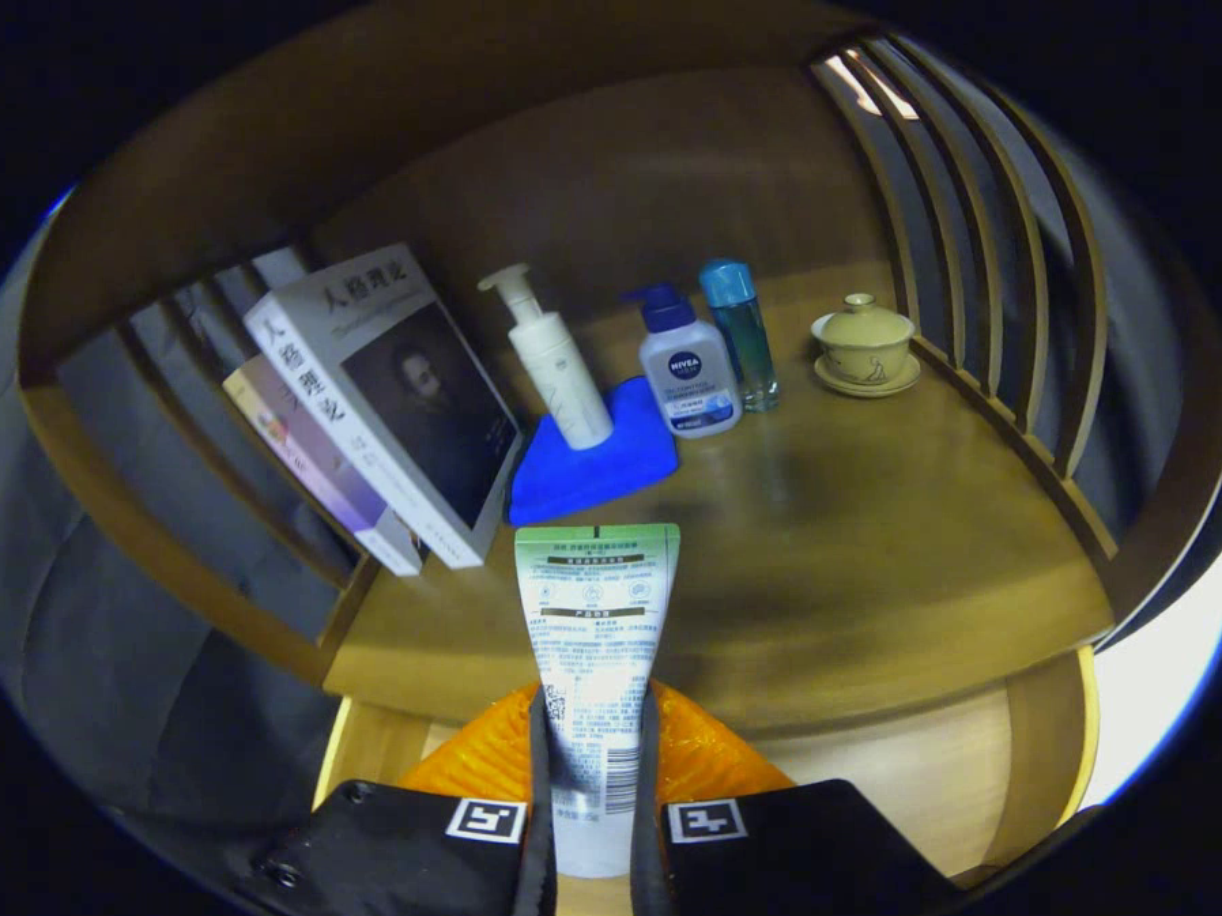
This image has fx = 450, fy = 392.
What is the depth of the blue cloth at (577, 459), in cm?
34.6
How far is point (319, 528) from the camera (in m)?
0.70
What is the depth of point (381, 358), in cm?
25.1
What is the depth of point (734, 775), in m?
0.08
